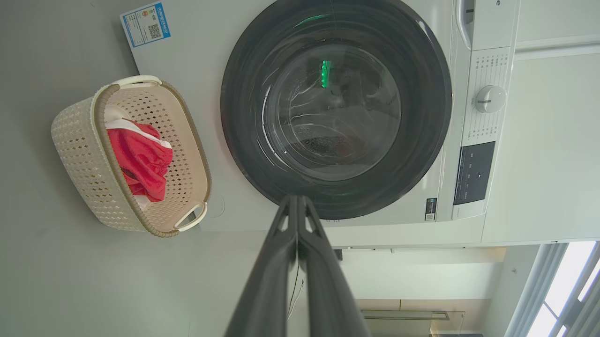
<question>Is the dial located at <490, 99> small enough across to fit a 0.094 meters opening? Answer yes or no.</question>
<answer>yes</answer>
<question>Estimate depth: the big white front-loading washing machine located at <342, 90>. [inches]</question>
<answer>approx. 19.1 inches</answer>
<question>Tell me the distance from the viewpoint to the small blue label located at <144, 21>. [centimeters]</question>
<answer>approx. 45.0 centimeters</answer>
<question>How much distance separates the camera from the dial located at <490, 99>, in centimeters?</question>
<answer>approx. 46.0 centimeters</answer>
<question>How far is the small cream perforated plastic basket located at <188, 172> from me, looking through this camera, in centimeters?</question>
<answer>approx. 51.3 centimeters</answer>
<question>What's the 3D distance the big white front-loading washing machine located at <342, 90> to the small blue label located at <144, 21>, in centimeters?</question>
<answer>approx. 43.7 centimeters</answer>
